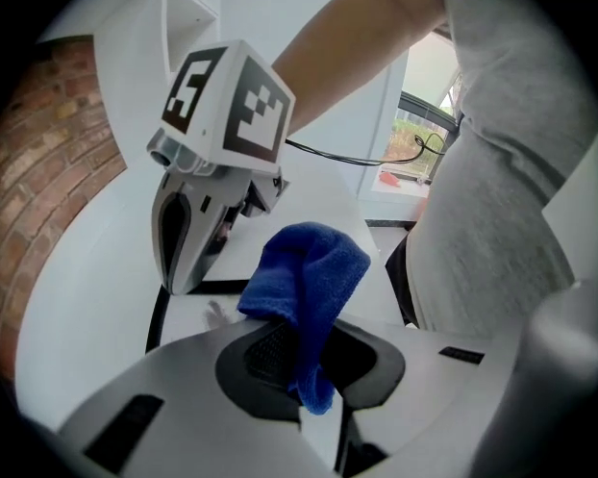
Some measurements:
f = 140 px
[request] Is the blue cloth near x=308, y=269 at a shallower depth than the surface at x=243, y=219? (Y/N)
[reply] Y
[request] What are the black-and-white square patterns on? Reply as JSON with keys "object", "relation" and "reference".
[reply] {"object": "black-and-white square patterns", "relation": "on", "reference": "white block-shaped part of a handheld device"}
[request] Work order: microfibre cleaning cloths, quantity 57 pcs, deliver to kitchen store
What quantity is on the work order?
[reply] 57 pcs
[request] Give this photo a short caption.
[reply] Gripper holding a blue cloth
[request] How long would a straight line from the blue cloth near x=308, y=269 to the surface at x=342, y=269 be? Answer in cm. No need to be exact. Reply in plain English.
[reply] It comes to 2 cm.
[request] closer one? the surface at x=419, y=187 / the surface at x=342, y=269
Reply in plain English.
[reply] The surface at x=342, y=269 is closest.
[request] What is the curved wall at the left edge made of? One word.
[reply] Brick
